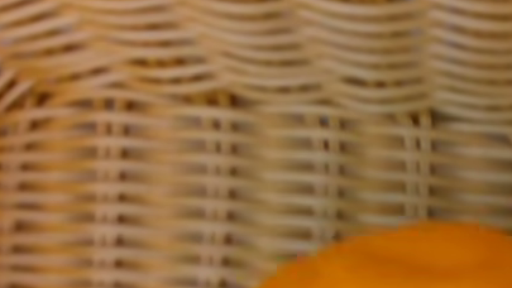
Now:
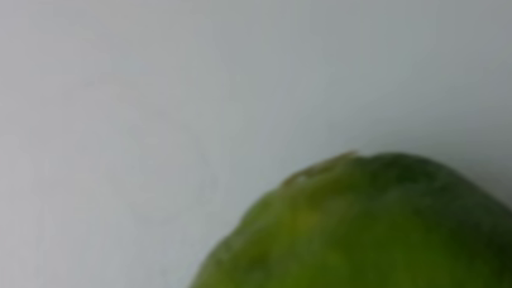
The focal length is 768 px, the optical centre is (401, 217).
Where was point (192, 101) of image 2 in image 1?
out of view
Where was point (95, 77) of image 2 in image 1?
out of view
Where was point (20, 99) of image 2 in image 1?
out of view
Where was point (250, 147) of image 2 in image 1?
out of view
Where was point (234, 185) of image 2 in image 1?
out of view
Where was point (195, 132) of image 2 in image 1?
out of view
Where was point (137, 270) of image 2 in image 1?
out of view
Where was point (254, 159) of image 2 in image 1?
out of view
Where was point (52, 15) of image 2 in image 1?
out of view
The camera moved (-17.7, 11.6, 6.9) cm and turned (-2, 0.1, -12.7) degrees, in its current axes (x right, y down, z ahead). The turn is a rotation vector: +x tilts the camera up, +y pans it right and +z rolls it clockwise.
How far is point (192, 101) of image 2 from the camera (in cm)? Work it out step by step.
Same point in image 1: out of view, so can't triangulate
Estimated depth ≈ 14.3 cm
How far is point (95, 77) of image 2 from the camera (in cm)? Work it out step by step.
Same point in image 1: out of view, so can't triangulate
Estimated depth ≈ 14.3 cm
